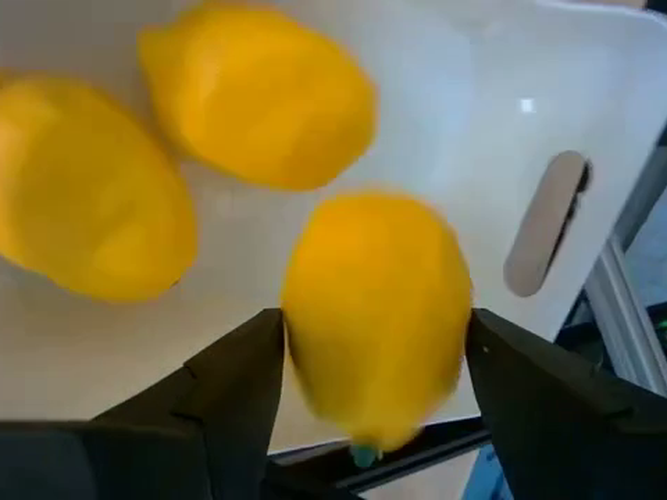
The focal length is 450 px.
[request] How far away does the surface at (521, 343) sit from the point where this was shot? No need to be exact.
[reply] 8 centimetres
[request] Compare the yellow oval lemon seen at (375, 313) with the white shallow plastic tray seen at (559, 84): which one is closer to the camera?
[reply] the yellow oval lemon
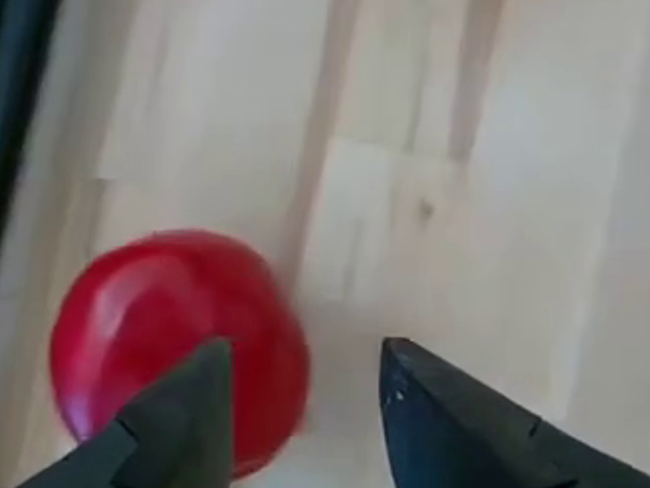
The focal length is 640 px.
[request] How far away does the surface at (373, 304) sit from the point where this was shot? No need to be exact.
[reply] 20 centimetres
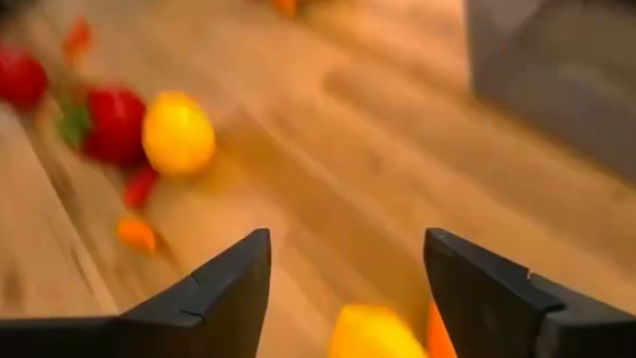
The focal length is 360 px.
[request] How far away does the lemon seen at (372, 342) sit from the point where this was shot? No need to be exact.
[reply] 16 centimetres
